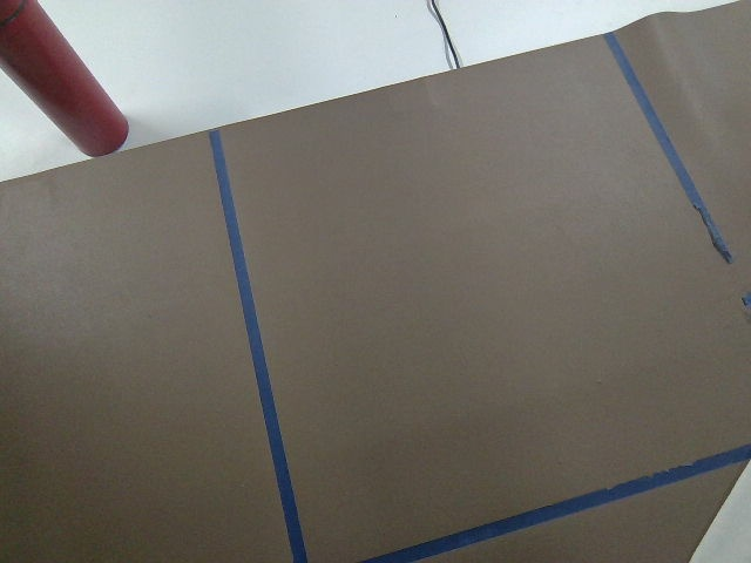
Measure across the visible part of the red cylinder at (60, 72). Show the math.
Physical size ≈ 5.9 cm
Edge pixels: (29, 96), (79, 59)
Apparent size = √((79 - 29)² + (96 - 59)²) = 62 px
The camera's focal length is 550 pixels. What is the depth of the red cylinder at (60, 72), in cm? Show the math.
Distance from the camera = focal length · physical size / apparent size = 550 · 5.9 / 62 = 52.3 cm
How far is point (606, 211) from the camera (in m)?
0.480
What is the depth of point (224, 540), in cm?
40.2
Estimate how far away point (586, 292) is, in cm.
45.7
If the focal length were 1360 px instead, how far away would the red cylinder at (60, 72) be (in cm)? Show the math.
Distance from the camera = focal length · physical size / apparent size = 1360 · 5.9 / 62 = 129.4 cm
